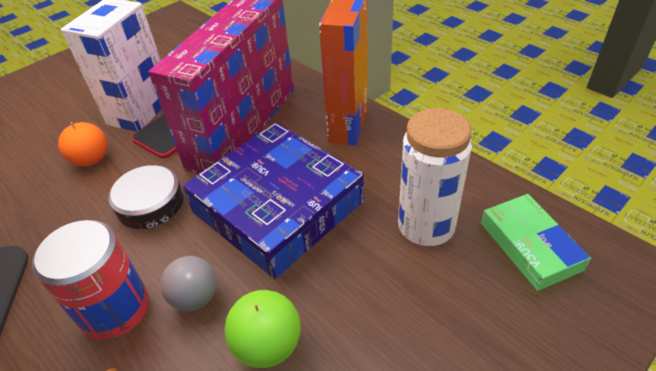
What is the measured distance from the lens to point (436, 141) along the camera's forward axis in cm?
46.8

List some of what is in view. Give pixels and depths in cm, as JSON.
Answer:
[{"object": "box", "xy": [225, 81], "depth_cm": 61.5}, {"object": "can", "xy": [146, 197], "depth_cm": 60.4}]

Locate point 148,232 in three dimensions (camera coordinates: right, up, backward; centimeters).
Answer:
(-22.0, -5.7, -61.1)

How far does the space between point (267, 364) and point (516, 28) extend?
256.2 centimetres

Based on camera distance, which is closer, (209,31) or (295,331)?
(295,331)

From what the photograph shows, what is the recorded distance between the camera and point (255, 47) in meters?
0.661

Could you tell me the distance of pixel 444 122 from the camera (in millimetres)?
487

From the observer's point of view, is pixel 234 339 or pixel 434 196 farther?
pixel 434 196

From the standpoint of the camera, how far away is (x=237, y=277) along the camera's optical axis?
558 millimetres

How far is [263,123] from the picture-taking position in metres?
0.734

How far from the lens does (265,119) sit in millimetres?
738

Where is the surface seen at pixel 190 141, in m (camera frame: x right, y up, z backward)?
(-0.174, 0.055, -0.631)

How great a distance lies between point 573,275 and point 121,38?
2.073 feet

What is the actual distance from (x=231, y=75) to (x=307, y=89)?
19.9cm

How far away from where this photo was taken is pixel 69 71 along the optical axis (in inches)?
34.71

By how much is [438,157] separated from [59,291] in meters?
0.365

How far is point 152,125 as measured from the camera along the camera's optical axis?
746 mm
